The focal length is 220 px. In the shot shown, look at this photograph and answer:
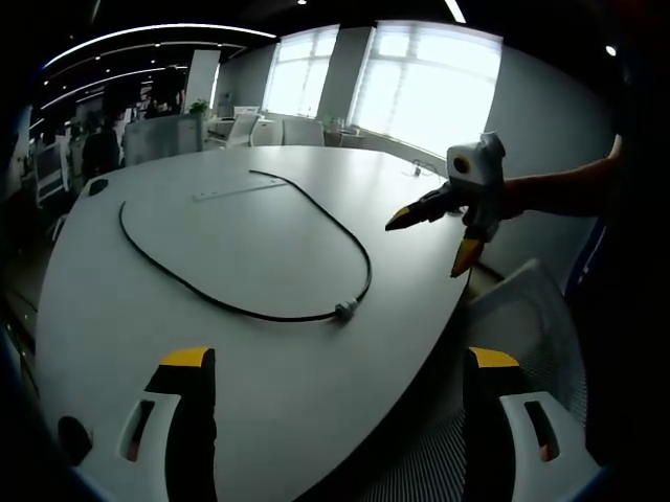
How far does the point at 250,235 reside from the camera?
1.309 ft

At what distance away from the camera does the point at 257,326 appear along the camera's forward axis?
0.819 ft

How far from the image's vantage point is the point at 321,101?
297.1cm

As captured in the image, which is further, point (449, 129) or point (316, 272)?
point (449, 129)

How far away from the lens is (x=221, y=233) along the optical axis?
1.256 ft

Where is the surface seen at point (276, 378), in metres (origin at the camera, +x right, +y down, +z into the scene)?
(-0.066, 0.133, 0.204)

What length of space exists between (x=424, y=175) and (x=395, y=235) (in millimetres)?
1216

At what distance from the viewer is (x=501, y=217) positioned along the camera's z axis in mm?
259

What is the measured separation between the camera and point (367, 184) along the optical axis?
0.869 meters

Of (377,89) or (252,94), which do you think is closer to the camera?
(377,89)

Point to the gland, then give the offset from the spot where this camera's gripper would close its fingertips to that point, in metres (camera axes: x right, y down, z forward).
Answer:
(344, 310), offset (0.005, 0.017, 0.174)

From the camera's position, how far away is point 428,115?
2045 millimetres

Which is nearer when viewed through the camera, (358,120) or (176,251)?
(176,251)

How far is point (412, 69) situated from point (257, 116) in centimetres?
207.6

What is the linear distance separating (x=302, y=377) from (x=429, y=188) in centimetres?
120.2

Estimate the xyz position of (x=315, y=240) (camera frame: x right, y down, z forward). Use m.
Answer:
(-0.046, -0.027, 0.439)

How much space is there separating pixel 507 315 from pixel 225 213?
22.85 inches

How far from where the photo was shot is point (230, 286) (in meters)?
0.291
